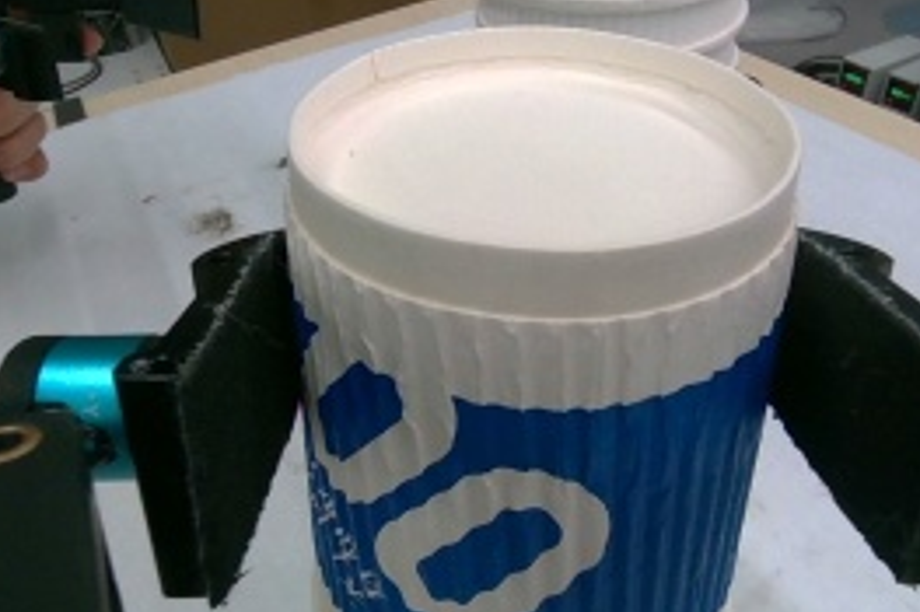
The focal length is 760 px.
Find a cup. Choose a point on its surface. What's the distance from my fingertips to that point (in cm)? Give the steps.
Where the fingertips would meet: at (531, 368), depth ≈ 11.2 cm
Cup: at (540, 194), depth ≈ 8.1 cm
Forward = object depth - fingertip depth = 8.1 - 11.2 = -3.1 cm
Right of the fingertips ≈ -0.2 cm
Down from the fingertips ≈ -2.0 cm
Total distance = √(forward² + right² + down²) = √((-3.1)² + (-0.2)² + (-2.0)²) = 3.7 cm
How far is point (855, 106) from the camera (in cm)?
46.4
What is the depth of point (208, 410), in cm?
7.5
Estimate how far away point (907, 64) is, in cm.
157.8
